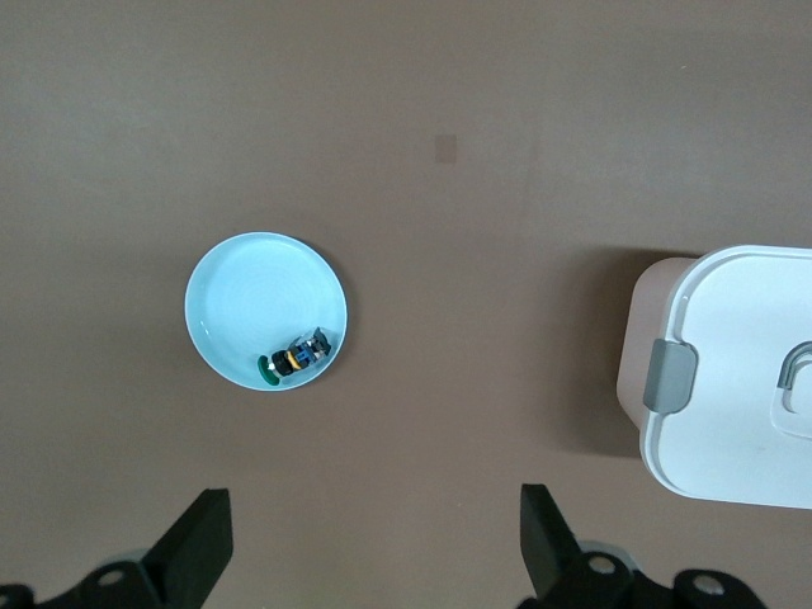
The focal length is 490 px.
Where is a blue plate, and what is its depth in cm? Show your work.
Location: (242, 306)
Opposite edges: (207, 253), (324, 369)
Size in the image = √((324 − 207)² + (369 − 253)²) = 165 px
Real size ≈ 18.6 cm
Distance = focal length × real size ÷ size in the image = 490 × 18.6 ÷ 165 = 55.2 cm
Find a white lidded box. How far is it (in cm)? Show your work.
Location: (742, 382)
Opposite edges: (726, 249), (726, 501)
Size in the image = 501 − 249 = 252 px
Real size ≈ 22.7 cm
Distance = focal length × real size ÷ size in the image = 490 × 22.7 ÷ 252 = 44.1 cm
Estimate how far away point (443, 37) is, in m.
0.52
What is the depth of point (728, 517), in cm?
61.7
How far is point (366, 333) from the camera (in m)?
0.58
